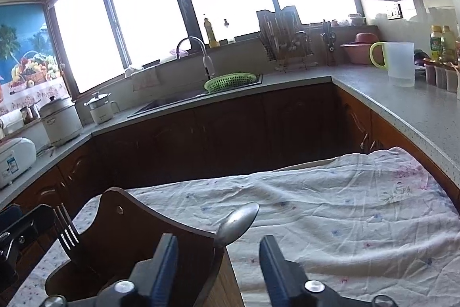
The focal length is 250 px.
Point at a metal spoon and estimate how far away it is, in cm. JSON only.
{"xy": [237, 223], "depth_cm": 13.7}
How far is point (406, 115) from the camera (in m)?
0.429
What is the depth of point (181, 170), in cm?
141.9
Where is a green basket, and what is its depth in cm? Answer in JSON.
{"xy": [221, 83], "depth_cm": 123.9}
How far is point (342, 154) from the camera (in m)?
1.079
